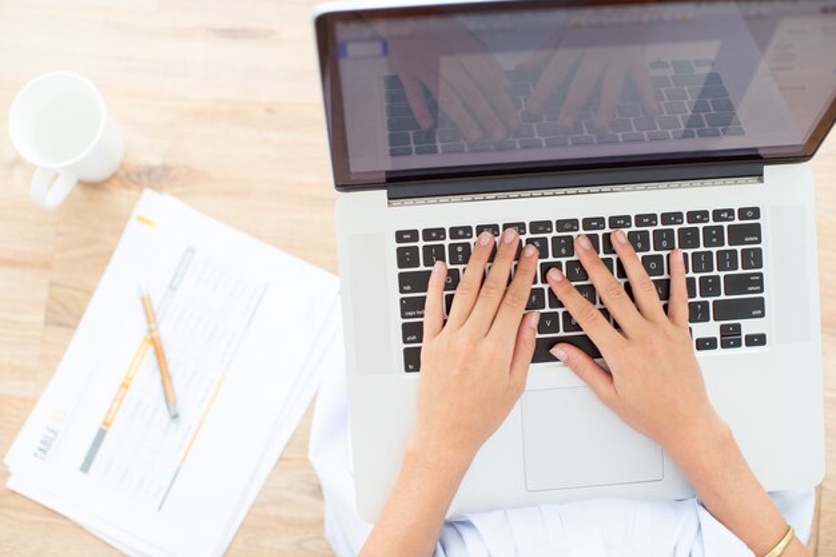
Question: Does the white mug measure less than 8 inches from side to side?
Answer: yes

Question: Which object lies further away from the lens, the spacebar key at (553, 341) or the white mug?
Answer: white mug

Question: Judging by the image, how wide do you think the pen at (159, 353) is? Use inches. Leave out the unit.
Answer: 0.3

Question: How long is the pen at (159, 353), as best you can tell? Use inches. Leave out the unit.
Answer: 4.8

